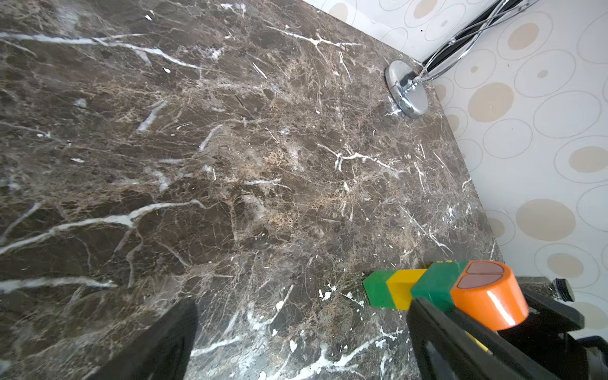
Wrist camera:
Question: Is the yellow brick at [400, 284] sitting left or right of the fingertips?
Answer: right

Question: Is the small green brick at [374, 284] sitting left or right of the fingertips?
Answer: right

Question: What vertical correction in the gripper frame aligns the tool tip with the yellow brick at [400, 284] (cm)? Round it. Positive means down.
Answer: 11

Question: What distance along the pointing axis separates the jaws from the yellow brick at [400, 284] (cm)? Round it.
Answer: 11

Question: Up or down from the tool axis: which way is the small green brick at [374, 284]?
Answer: down

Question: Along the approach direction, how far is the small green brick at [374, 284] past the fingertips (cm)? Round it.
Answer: 13

